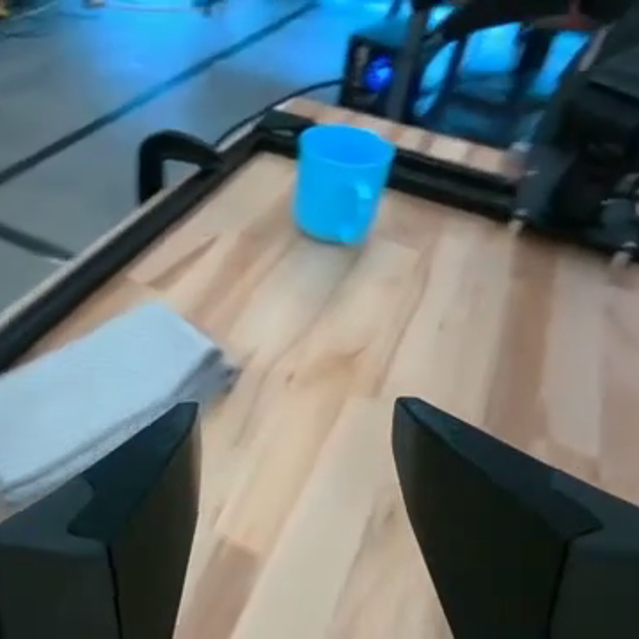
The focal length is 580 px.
In the image, should the grey-blue cloth at 29,428 move up or down to reach the bright-blue mug?
A) down
B) up
Answer: B
Along the horizontal axis of the image, is the bright-blue mug left or right of the grey-blue cloth at 29,428?
A) left
B) right
Answer: B
Is the bright-blue mug a place that the grey-blue cloth at 29,428 reaches by moving closer to the camera or farther from the camera?
A) farther
B) closer
Answer: A
Is the width of the bright-blue mug under 200 millimetres?
A) Yes
B) No
Answer: A
